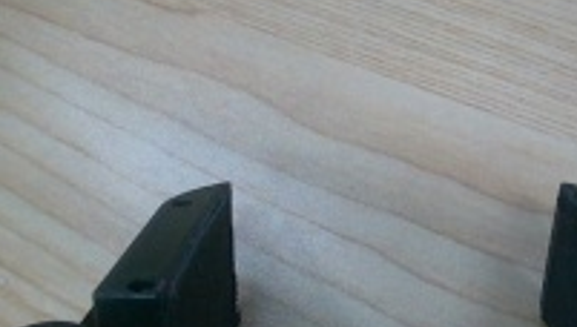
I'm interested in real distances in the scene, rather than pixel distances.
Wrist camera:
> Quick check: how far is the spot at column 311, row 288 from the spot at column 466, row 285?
Close to 0.027 m.
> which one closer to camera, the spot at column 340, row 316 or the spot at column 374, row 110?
I'd say the spot at column 340, row 316.
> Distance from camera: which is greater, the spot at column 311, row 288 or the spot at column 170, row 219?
The farther one is the spot at column 311, row 288.
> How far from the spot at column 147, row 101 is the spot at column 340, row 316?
It's about 0.063 m.
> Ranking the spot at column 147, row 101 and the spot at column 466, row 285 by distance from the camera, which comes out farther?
Probably the spot at column 147, row 101.
